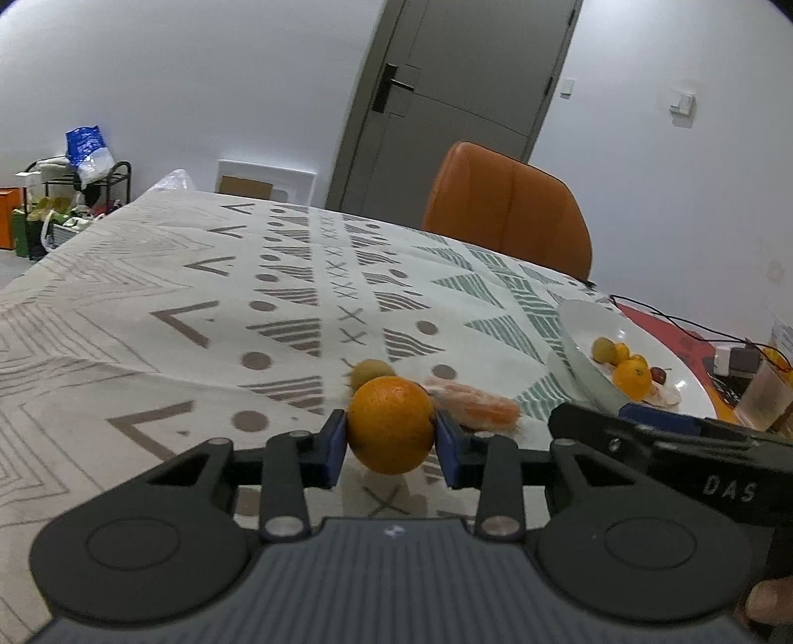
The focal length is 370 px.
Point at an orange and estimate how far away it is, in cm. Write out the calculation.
Position in the image: (389, 414)
Endpoints: (391, 376), (391, 474)
Apparent span = 474 − 376 = 98 px
True span ≈ 3.9 cm
Depth = focal length × true span / apparent span = 370 × 3.9 / 98 = 14.7 cm
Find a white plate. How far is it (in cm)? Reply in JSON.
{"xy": [585, 320], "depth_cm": 35.6}
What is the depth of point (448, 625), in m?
0.037
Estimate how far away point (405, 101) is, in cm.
141.3
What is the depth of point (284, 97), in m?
1.324
